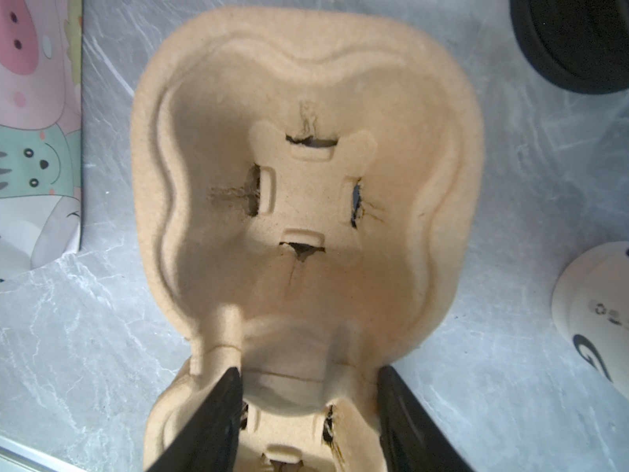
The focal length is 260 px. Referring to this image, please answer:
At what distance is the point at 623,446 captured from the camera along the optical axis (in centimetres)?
16.5

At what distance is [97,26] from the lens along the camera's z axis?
132 mm

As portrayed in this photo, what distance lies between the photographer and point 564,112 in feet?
0.422

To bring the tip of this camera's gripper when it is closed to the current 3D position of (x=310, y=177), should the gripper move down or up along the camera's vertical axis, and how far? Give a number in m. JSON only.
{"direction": "up", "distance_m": 0.072}

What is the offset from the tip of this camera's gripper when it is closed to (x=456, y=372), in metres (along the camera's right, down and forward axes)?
(0.087, 0.028, 0.065)

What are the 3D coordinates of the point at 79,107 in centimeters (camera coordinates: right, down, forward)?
(-12.7, -6.6, 13.9)

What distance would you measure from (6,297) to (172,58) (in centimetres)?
20.5

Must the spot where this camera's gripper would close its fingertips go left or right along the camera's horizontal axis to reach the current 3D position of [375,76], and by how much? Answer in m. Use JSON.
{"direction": "right", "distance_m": 0.020}

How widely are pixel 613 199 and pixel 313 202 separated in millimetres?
153

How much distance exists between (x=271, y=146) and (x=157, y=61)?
0.159 feet

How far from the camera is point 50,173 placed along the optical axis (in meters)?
0.131

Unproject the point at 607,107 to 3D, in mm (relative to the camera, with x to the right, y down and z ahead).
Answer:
(140, -58, 127)

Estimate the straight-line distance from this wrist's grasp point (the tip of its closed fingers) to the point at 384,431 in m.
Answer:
0.028

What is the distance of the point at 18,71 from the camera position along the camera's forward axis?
0.361ft

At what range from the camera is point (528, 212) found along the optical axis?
0.458ft

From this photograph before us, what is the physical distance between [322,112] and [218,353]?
85mm

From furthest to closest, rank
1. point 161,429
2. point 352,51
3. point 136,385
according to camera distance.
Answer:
point 136,385 > point 161,429 > point 352,51

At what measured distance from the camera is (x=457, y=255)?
0.077 metres

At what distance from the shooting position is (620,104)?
4.99 inches

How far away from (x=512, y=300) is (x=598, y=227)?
5.4 centimetres

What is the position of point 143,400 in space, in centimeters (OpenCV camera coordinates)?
(-11.5, 10.3, 17.9)

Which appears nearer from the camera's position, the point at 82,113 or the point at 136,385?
the point at 82,113

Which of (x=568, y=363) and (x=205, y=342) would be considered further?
(x=568, y=363)

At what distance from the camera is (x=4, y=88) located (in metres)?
0.107

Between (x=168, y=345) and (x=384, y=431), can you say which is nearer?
(x=384, y=431)

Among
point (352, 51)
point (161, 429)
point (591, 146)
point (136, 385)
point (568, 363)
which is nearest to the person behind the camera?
point (352, 51)

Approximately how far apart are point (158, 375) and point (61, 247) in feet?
0.305
